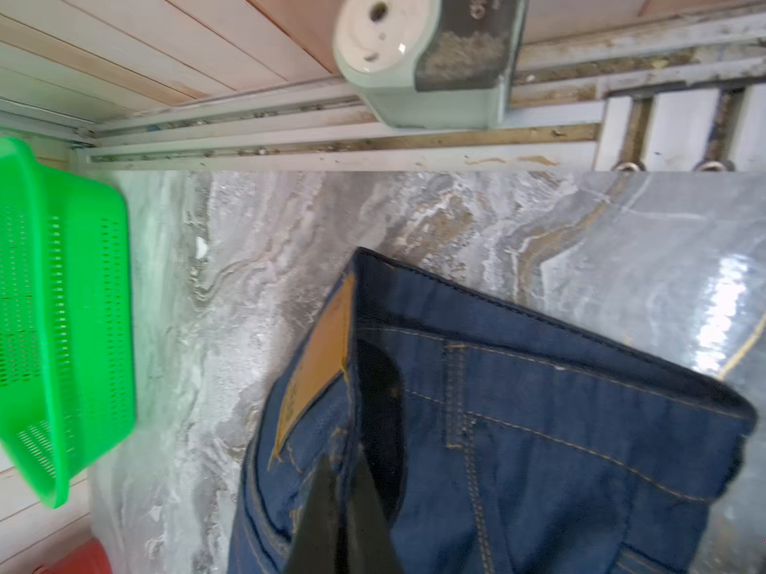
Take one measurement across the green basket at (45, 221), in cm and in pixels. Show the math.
True span ≈ 31.1 cm
Opposite edges: (38, 163), (73, 476)
Span in the image = √((73 - 38)² + (476 - 163)²) = 315 px
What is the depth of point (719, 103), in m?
0.14
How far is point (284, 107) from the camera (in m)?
0.31
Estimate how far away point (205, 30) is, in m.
0.24
